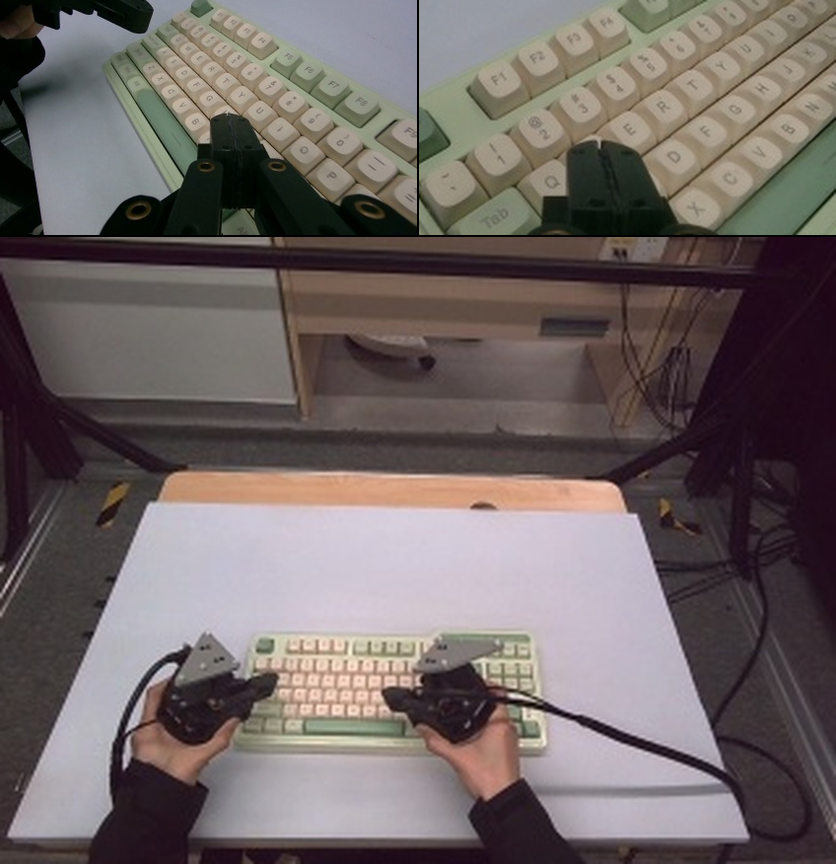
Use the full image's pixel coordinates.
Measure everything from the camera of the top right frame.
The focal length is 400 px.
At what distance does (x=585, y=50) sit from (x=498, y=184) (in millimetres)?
69

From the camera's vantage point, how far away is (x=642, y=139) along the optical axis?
0.154 meters

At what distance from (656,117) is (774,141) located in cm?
4.6

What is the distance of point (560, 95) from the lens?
0.532ft

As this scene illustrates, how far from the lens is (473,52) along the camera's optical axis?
208 millimetres

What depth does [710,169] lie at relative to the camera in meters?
0.155

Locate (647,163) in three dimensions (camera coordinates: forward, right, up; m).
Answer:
(0.149, 0.007, -0.017)

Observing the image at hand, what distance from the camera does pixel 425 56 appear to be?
20.1 cm

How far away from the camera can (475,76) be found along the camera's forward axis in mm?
149

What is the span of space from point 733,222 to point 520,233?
7.3cm

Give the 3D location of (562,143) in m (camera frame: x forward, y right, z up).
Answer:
(0.145, -0.024, -0.009)

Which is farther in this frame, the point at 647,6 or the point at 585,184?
the point at 647,6

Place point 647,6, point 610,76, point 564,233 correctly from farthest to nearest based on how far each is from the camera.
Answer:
1. point 647,6
2. point 610,76
3. point 564,233

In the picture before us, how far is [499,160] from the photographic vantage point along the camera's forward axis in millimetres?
132

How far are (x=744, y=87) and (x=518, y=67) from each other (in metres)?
0.096

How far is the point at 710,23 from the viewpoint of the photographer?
0.652 ft

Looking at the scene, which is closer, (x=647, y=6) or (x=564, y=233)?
(x=564, y=233)
